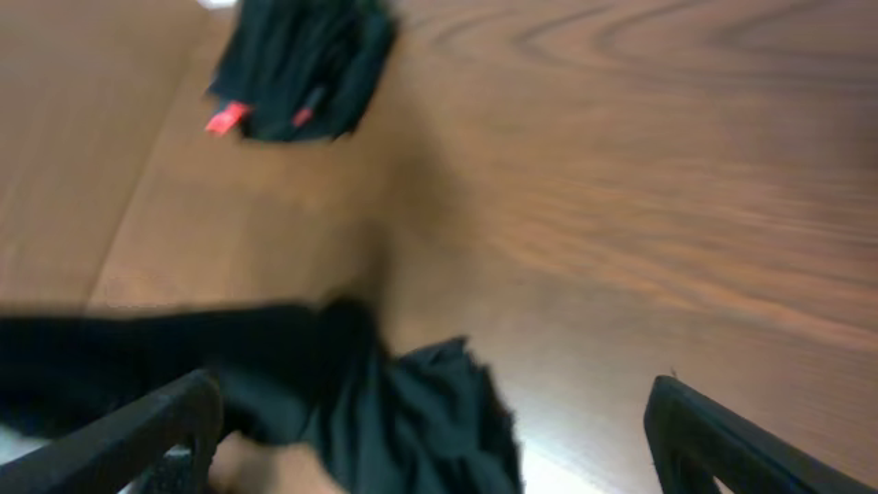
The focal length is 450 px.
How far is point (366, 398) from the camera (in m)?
0.444
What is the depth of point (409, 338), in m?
0.478
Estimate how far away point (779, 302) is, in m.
0.329
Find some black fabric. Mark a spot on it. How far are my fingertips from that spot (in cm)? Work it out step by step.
Where the fingertips would meet: at (433, 408), depth ≈ 9.5 cm
Black fabric: at (309, 45), depth ≈ 55.5 cm
Ahead = object depth - fingertip depth = 55.5 - 9.5 = 46.0 cm
Right of the fingertips ≈ -15.7 cm
Down from the fingertips ≈ -28.4 cm
Total distance = √(ahead² + right² + down²) = √(46.0² + (-15.7)² + (-28.4)²) = 56.3 cm
